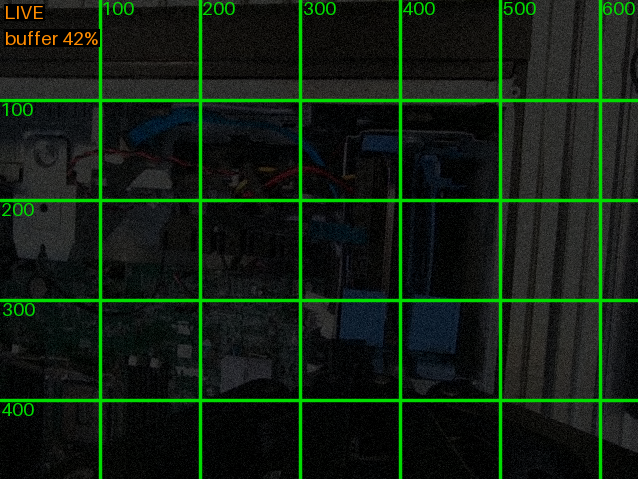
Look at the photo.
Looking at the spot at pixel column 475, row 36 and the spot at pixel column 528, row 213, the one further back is the spot at pixel column 528, row 213.
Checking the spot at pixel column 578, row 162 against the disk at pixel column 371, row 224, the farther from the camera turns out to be the spot at pixel column 578, row 162.
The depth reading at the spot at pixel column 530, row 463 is 8 cm.
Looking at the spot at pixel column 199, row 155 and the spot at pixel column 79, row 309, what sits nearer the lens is the spot at pixel column 199, row 155.
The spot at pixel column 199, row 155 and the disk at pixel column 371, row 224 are 13 cm apart.
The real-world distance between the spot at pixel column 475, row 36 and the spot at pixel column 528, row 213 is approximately 20 cm.
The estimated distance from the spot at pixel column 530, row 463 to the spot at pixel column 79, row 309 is 39 cm.
